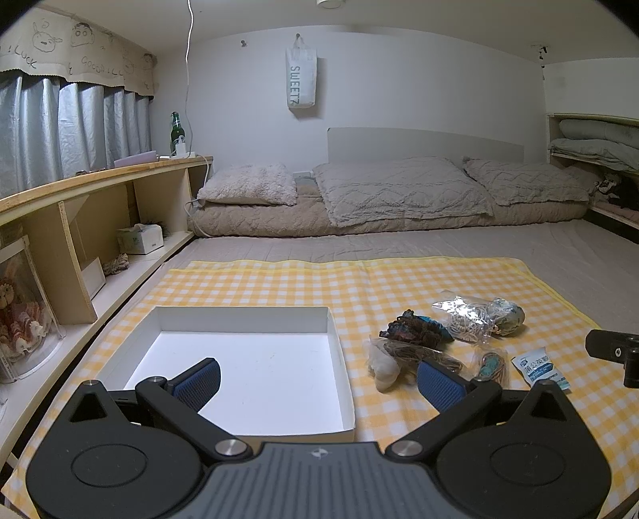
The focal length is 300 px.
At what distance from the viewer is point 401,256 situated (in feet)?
2.712

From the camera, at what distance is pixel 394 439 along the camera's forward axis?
29.7cm

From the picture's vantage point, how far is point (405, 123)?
1252mm

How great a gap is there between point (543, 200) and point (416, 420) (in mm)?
1350

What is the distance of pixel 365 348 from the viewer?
0.465m

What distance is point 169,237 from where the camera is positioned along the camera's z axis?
1.004 meters

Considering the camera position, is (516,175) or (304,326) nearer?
(304,326)

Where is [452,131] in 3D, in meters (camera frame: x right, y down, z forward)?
(0.691, -0.830, 1.268)

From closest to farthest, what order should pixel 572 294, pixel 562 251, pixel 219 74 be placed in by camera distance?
1. pixel 572 294
2. pixel 562 251
3. pixel 219 74

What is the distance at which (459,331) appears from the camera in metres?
0.455

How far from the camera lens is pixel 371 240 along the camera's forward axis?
3.214 ft

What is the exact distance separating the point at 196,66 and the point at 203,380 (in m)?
1.571

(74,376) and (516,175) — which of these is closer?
(74,376)

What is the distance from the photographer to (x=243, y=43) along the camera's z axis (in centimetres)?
102.0

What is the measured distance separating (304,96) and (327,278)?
0.902 metres

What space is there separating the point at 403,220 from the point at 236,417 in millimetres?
939

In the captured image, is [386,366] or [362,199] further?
[362,199]

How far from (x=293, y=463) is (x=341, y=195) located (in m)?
1.094

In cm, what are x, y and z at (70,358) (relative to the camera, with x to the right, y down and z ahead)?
(-43.6, 11.8, 37.7)

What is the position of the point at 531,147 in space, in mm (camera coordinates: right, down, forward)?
(1267, -857, 1287)

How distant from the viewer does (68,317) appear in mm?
450

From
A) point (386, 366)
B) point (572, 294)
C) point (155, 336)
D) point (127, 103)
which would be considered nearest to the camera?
point (386, 366)

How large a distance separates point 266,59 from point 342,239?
3.185ft
